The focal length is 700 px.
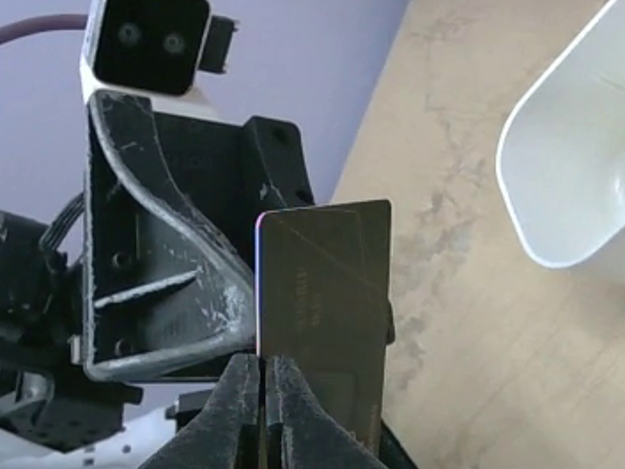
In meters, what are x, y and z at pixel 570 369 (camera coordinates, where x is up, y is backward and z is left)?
(-0.075, -0.388, -0.143)

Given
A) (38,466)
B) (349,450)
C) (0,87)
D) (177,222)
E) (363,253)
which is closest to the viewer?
(349,450)

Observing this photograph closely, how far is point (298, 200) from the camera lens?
0.834 feet

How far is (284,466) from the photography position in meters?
0.08

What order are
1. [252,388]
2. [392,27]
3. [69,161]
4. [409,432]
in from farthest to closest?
1. [392,27]
2. [69,161]
3. [409,432]
4. [252,388]

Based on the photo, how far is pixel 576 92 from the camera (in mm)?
354

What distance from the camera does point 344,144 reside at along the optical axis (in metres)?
0.75

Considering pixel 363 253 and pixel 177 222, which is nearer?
pixel 363 253

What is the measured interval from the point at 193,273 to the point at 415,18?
52.4 centimetres

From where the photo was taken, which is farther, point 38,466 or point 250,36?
point 250,36

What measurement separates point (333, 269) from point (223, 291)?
4.1cm

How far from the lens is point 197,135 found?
0.27 m

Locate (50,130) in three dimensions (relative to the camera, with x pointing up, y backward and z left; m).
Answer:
(0.098, -0.652, 0.248)

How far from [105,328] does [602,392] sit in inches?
10.53

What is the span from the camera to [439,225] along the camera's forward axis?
53.7 centimetres

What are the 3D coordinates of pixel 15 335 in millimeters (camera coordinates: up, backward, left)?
(-46, -309, 137)

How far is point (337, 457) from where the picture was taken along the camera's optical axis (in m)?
0.09

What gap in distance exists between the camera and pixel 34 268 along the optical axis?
0.976 feet

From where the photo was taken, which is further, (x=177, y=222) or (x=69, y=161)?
(x=69, y=161)

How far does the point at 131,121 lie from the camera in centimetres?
24.1

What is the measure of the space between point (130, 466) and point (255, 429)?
39.4 cm

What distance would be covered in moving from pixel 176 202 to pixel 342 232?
75 millimetres

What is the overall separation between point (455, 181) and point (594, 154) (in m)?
0.16
